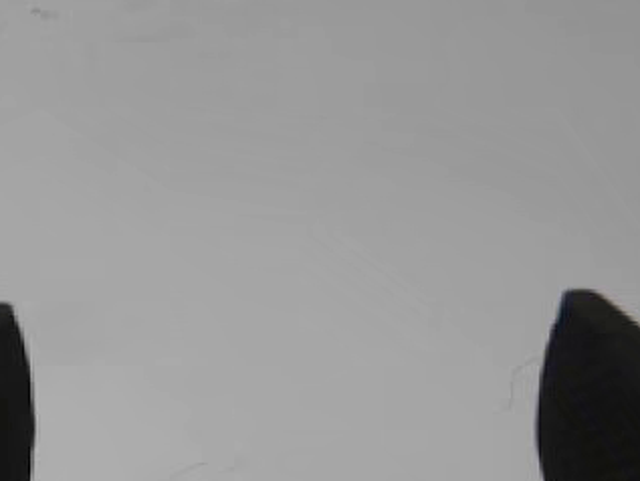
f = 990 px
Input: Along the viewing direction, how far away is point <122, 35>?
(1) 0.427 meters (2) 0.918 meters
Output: (1)
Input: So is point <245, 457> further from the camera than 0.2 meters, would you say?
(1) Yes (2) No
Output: (1)
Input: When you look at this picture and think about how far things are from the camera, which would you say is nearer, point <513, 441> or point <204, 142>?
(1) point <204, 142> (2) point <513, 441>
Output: (2)
